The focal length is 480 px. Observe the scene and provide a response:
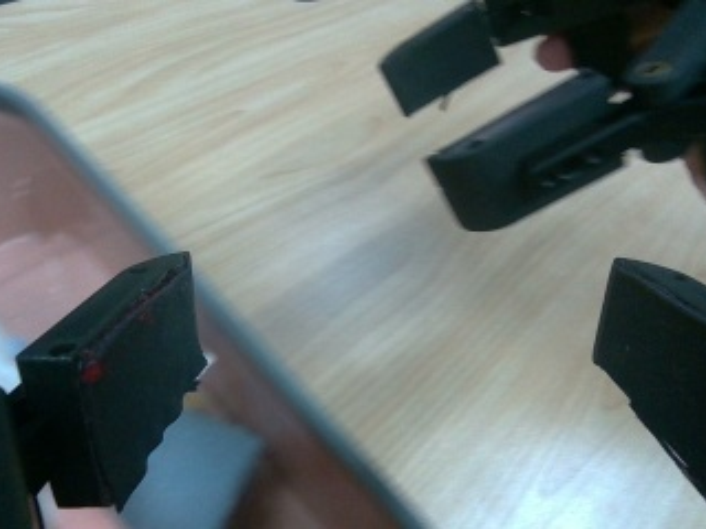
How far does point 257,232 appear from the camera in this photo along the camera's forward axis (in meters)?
0.272

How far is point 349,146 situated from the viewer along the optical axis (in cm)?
32.0

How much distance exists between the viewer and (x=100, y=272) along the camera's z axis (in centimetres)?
24.2

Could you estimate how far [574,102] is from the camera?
0.324ft

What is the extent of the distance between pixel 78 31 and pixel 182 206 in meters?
0.186

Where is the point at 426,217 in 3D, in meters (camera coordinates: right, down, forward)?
(0.046, -0.029, 0.296)

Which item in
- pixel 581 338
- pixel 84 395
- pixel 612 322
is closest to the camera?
pixel 84 395

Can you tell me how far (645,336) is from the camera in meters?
0.082

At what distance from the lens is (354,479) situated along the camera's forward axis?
0.420ft

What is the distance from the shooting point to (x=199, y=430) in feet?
0.586

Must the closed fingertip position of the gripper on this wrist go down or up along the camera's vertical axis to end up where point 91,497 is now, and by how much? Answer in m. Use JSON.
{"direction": "down", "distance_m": 0.025}

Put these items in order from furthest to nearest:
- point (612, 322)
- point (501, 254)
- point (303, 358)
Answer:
point (501, 254) > point (303, 358) > point (612, 322)

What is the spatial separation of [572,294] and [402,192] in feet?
0.388

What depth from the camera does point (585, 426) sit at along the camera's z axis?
0.236 metres

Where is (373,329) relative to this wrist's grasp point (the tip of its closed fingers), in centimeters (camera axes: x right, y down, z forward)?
(0.1, 2.6, 13.5)

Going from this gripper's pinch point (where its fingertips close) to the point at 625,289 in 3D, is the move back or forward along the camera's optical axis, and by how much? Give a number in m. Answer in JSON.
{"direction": "back", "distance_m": 0.027}

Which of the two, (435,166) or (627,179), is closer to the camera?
(435,166)

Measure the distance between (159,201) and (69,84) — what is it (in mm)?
122

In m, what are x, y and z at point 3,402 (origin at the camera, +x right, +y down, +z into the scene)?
(-0.044, 0.017, 0.060)

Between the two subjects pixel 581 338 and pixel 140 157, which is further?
pixel 140 157

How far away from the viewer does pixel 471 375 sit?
24.2 centimetres

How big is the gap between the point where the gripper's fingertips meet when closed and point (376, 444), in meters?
0.127

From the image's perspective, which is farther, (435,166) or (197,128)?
(197,128)

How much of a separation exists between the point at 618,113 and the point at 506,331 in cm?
17.6

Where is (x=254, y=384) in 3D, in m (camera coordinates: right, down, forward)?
(-0.031, 0.038, 0.152)

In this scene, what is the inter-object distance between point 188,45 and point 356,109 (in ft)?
0.447

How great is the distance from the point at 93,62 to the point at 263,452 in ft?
0.961
